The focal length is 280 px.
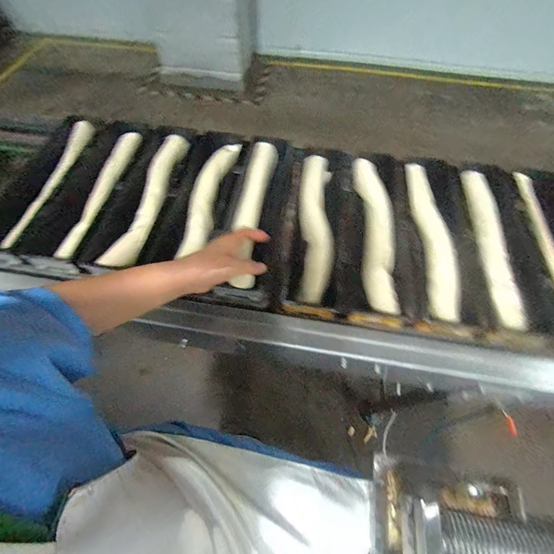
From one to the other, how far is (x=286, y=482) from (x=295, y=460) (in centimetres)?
5.2

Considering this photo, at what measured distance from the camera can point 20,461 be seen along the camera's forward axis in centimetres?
39.7

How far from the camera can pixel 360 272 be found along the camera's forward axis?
509 millimetres

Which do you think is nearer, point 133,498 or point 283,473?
point 133,498

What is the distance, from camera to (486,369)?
47.4cm

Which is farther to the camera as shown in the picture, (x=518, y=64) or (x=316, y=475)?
(x=518, y=64)

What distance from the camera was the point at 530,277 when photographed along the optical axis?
1.699 ft

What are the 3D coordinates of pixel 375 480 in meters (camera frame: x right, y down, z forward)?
(0.188, 0.390, 0.546)

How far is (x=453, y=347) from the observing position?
0.47 meters

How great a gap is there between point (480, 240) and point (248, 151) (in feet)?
1.64

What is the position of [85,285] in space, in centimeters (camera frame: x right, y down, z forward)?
(-23.0, 1.1, 34.3)

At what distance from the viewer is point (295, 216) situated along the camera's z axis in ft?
1.86

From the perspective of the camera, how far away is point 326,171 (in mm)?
645

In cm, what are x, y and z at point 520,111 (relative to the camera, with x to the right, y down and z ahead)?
(160.4, -109.1, 187.9)

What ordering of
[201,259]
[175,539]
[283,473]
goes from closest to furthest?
[175,539] → [201,259] → [283,473]

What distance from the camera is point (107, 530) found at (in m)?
0.20

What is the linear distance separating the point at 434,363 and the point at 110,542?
482 mm

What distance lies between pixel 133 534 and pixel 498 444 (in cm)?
125.4

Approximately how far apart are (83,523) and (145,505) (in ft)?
0.21

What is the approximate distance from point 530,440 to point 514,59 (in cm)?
219.4

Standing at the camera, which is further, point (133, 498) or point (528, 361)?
point (528, 361)

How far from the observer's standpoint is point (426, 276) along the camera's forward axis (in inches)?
19.48

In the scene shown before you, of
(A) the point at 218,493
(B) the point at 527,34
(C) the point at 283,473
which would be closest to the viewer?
(A) the point at 218,493
